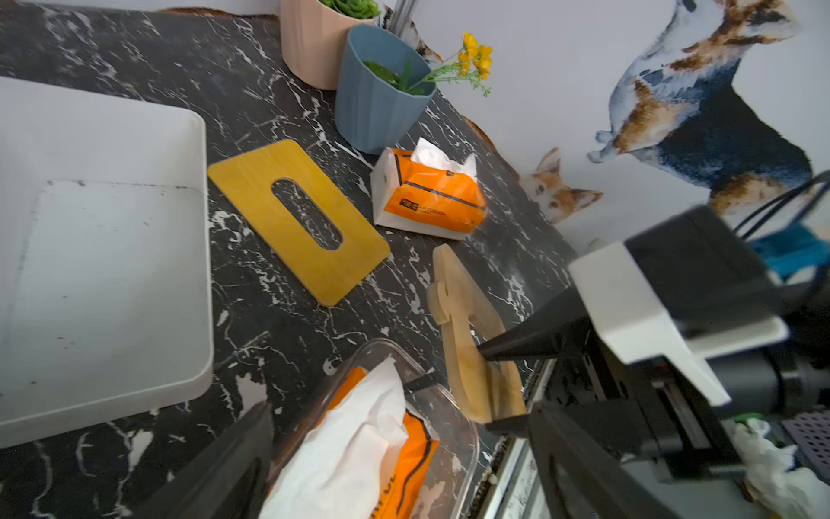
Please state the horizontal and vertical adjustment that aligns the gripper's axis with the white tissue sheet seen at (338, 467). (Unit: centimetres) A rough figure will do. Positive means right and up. -4, -10
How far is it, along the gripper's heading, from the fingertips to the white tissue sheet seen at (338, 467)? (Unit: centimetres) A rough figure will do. 4
